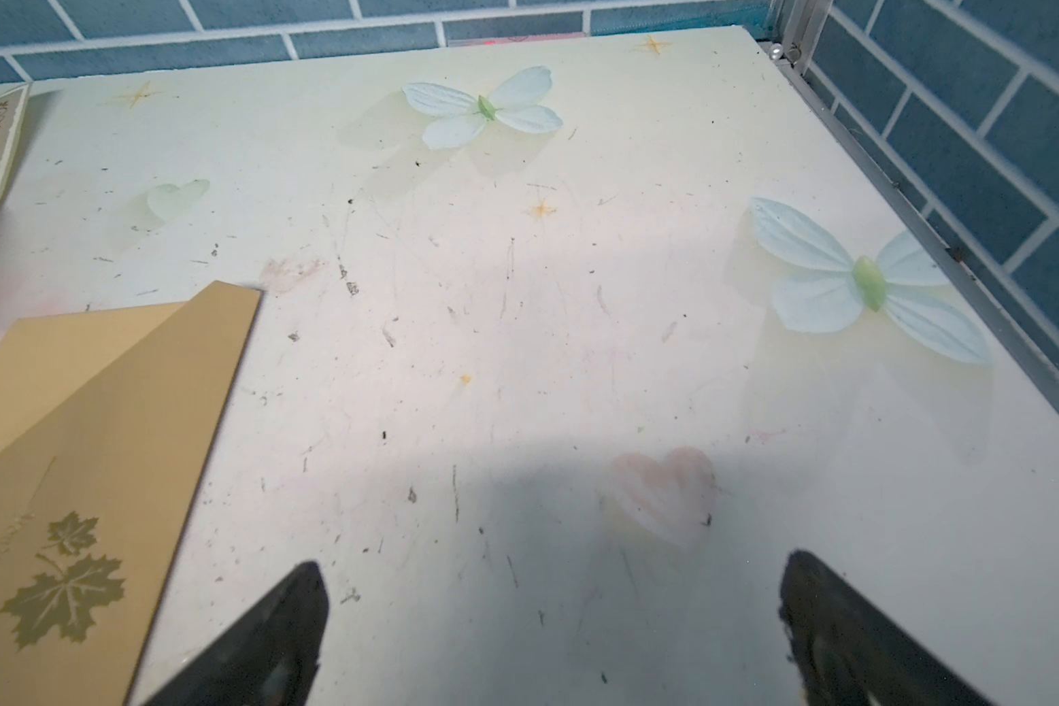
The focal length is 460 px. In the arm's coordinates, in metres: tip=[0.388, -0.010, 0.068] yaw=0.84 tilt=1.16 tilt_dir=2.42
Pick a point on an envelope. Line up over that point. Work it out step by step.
Envelope: pixel (35, 514)
Where the gripper would land: (549, 627)
Error right in the image ≈ -0.154 m
Error up in the image ≈ 0.025 m
Image right, in the arm's axes = (cos(yaw), sin(yaw)) = (cos(0.84), sin(0.84)) = (0.667, 0.745)
Image up, in the arm's axes = (-sin(yaw), cos(yaw)) = (-0.745, 0.667)
Move = error right × image right + error up × image up = -0.154 × (0.667, 0.745) + 0.025 × (-0.745, 0.667) = (-0.121, -0.098) m
New position = tip + move = (0.388, -0.010) + (-0.121, -0.098) = (0.267, -0.108) m
Distance to move = √((-0.121)² + (-0.098)²) = 0.156 m
Lined up already (within 0.02 m)? 0.156 ≥ 0.02, so no
